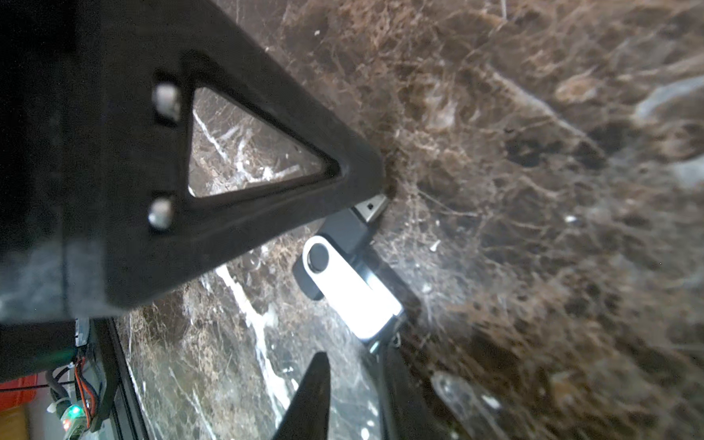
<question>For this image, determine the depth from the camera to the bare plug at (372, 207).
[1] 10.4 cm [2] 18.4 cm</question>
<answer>[1] 10.4 cm</answer>
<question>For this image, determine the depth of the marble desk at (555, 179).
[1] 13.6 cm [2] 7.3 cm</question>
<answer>[2] 7.3 cm</answer>
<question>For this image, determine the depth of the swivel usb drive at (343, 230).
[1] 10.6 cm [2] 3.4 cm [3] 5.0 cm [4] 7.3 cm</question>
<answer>[1] 10.6 cm</answer>
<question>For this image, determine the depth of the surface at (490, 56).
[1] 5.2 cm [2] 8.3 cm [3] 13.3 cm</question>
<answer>[2] 8.3 cm</answer>
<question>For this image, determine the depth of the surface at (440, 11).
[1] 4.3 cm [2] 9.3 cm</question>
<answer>[2] 9.3 cm</answer>
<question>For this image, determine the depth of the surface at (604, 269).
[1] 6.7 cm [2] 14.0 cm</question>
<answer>[1] 6.7 cm</answer>
